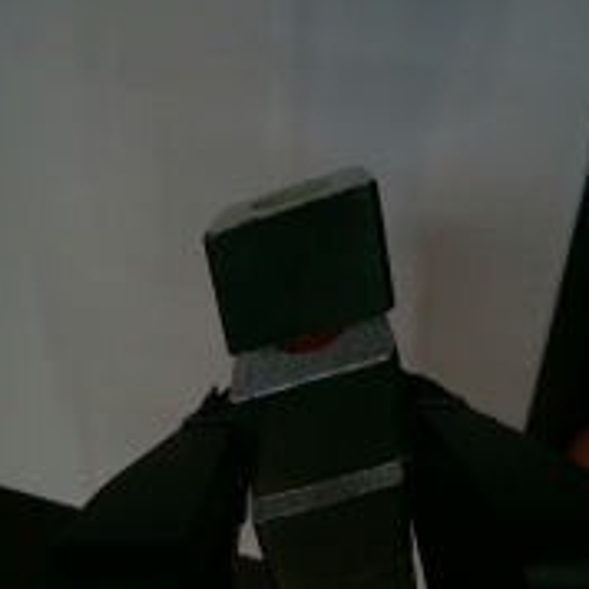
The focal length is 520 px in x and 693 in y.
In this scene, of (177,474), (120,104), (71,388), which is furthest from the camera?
(71,388)

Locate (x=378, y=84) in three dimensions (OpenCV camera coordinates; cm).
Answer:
(3.4, -6.2, 21.0)

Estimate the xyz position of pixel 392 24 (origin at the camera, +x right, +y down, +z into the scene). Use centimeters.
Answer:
(3.7, -7.7, 20.3)

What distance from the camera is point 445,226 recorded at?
0.721 ft

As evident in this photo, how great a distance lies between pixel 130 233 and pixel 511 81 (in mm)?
176

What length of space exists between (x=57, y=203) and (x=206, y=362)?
9.5 cm

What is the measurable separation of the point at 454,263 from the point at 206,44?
4.95 inches

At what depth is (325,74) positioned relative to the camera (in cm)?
21.4

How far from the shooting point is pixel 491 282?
0.729 feet

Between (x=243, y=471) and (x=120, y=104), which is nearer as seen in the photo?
(x=243, y=471)

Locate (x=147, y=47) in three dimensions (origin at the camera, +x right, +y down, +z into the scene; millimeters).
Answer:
(-64, -80, 227)

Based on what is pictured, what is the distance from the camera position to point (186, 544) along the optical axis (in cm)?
7.2

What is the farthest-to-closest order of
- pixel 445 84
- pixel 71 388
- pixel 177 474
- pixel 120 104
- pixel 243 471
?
pixel 71 388
pixel 120 104
pixel 445 84
pixel 243 471
pixel 177 474

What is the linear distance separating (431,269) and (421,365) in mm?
35

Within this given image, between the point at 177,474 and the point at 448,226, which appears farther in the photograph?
the point at 448,226

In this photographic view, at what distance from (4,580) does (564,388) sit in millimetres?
379

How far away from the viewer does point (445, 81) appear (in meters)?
0.205

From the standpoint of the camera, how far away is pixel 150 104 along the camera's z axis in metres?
0.233

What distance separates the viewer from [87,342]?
280 millimetres

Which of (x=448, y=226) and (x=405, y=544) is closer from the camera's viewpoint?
(x=405, y=544)

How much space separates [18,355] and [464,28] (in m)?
0.264

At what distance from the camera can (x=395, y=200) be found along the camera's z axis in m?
0.222

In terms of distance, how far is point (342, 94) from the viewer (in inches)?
8.44
